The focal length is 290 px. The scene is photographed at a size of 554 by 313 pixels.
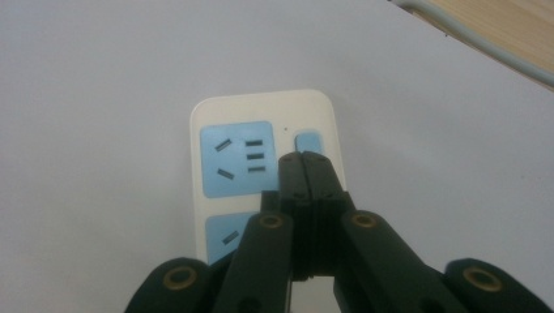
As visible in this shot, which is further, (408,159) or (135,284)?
(408,159)

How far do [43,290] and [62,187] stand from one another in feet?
0.172

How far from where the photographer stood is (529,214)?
16.6 cm

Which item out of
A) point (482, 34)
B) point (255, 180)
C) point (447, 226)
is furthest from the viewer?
point (482, 34)

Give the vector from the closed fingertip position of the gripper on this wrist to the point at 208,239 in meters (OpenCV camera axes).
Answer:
(-0.039, 0.030, 0.012)

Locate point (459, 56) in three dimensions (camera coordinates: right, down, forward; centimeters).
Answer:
(12.0, -6.5, 18.5)

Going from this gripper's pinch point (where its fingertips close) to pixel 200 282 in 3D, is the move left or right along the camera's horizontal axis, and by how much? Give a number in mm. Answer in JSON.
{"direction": "left", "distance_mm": 24}

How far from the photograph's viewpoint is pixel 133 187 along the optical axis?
0.156 metres

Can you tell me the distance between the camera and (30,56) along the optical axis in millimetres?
167

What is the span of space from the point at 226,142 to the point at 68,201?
0.315 feet

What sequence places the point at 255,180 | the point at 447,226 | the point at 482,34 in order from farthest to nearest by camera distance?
the point at 482,34, the point at 447,226, the point at 255,180

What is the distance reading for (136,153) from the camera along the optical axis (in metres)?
0.160

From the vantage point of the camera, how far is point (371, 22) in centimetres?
18.6

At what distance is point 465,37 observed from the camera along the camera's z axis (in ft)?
0.662

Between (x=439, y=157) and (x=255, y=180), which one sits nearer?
(x=255, y=180)

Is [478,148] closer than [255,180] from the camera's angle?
No

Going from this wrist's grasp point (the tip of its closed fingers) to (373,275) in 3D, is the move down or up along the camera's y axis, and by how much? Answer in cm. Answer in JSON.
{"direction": "down", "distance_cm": 1.6}

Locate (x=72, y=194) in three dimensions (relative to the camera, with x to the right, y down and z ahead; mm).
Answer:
(-111, 21, 153)

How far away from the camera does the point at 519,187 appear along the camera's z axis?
16.9 cm

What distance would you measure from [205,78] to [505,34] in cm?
22.5

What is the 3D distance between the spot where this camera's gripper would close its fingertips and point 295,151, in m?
0.023

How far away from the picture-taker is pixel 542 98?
182 mm

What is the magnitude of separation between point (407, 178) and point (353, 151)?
0.035 m

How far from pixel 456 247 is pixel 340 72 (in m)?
0.123

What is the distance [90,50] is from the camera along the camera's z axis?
170mm

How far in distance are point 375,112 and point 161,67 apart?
0.436 feet

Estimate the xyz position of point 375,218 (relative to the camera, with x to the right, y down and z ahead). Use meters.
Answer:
(0.026, 0.016, 0.073)
